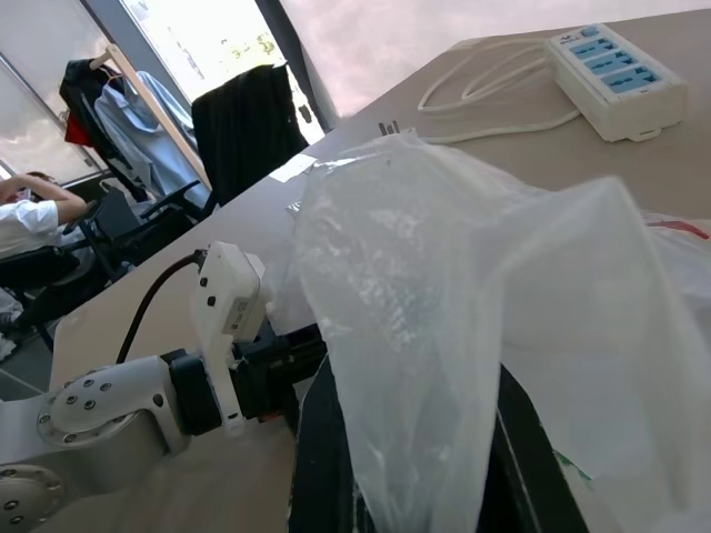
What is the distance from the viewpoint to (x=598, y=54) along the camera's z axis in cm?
39.8

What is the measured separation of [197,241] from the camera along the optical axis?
0.633m

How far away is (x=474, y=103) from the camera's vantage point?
1.787ft

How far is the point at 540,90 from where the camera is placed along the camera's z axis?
48.9 cm

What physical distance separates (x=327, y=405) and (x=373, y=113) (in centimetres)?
67.0

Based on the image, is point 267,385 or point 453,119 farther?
point 453,119

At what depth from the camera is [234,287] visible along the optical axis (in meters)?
0.221

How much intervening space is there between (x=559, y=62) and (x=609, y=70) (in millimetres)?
66

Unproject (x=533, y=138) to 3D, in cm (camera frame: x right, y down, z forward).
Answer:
(18.4, -12.9, 43.2)

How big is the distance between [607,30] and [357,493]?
519 millimetres

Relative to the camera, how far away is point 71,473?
0.224 m

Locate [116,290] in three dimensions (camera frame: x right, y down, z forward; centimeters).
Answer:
(-33.3, 3.2, 62.4)

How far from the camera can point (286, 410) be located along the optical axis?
0.241m

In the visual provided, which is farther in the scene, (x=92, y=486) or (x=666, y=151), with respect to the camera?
(x=666, y=151)

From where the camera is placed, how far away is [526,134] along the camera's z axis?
0.442 m

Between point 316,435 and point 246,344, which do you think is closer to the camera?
point 316,435

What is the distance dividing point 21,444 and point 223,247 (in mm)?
142

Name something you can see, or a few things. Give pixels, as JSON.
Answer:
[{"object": "seated person", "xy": [28, 204]}]
